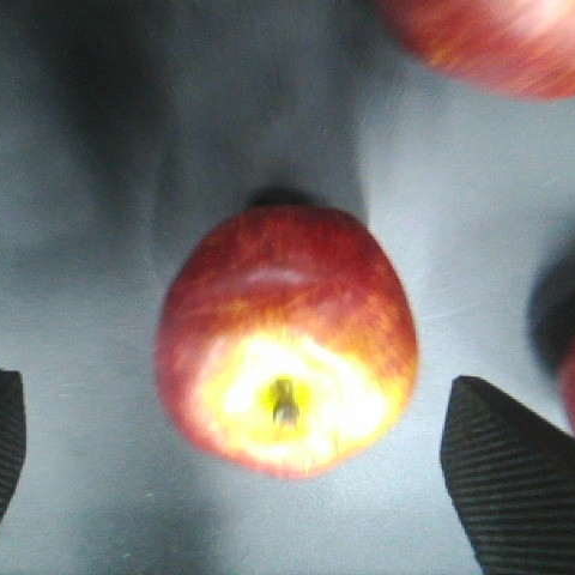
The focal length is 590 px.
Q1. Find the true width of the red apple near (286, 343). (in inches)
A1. Around 2.7 inches across.

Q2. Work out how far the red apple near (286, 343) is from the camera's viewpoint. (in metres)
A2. The depth is 0.145 metres.

